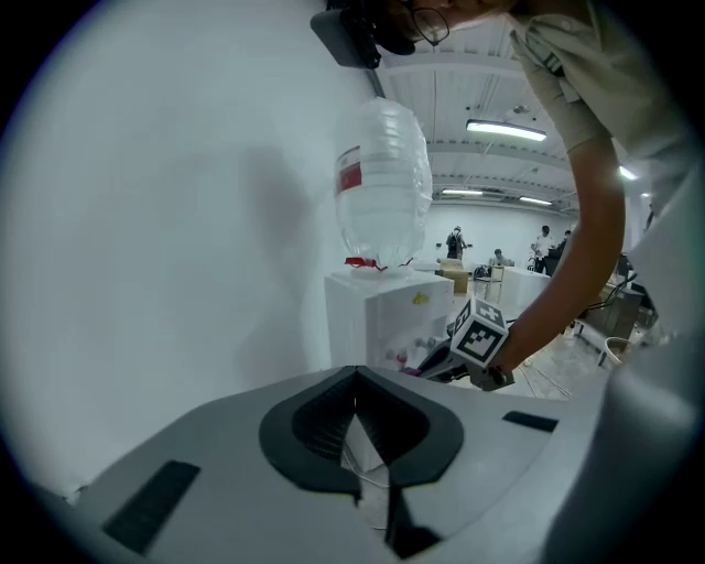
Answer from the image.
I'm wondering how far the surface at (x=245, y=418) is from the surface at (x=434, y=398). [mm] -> Approximately 84mm.
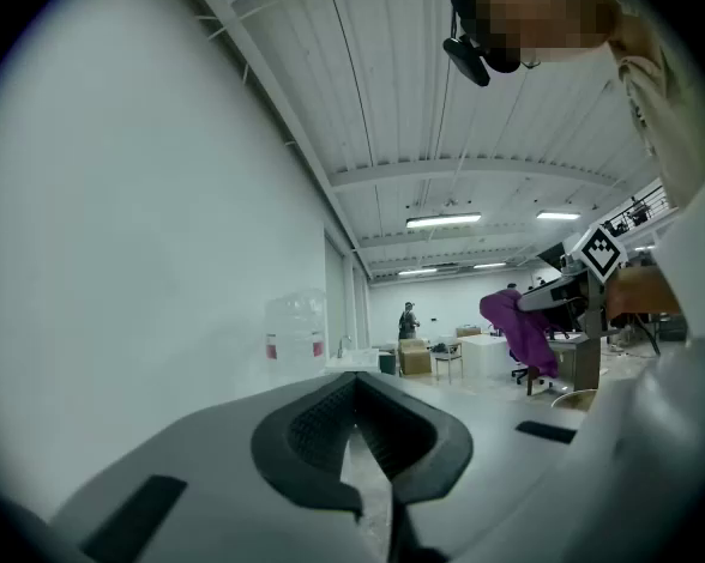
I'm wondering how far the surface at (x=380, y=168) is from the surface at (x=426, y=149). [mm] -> Approximately 588mm.
